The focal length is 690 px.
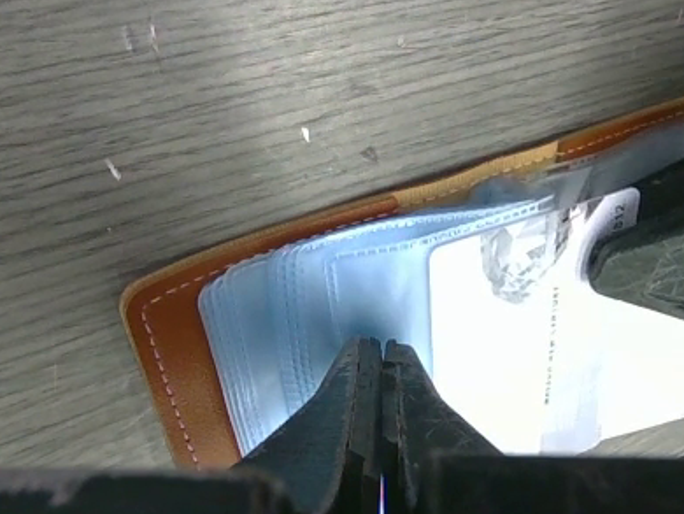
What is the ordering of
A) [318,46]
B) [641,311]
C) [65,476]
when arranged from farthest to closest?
[641,311]
[318,46]
[65,476]

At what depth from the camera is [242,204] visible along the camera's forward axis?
13.0 cm

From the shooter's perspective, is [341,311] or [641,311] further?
[641,311]

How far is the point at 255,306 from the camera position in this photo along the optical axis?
0.138 metres

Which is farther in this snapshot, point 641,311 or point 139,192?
point 641,311

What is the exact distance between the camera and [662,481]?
32 millimetres

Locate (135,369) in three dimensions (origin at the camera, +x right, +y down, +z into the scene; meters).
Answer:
(-0.040, 0.022, 0.136)

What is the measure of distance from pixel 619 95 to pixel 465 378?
7.7 centimetres

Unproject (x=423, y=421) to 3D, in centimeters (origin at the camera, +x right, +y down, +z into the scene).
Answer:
(1.1, 2.3, 9.4)

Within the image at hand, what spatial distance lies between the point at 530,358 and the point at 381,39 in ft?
0.287

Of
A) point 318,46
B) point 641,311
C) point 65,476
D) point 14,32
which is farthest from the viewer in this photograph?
point 641,311

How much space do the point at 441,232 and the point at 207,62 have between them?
6.0 cm

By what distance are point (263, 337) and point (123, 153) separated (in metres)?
0.047

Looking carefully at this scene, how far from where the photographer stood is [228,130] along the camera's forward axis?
0.402 ft

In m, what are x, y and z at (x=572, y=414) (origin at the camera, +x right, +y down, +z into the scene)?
(0.064, 0.044, 0.187)

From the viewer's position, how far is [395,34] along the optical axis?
0.128 metres

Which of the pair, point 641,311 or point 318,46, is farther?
point 641,311

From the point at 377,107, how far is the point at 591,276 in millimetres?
66

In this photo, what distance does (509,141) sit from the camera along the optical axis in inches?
5.97

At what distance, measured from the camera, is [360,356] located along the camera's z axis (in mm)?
129

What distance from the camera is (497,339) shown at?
162 millimetres

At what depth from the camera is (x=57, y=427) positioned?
0.439 ft

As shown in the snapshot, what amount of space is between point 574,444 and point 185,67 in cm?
14.6
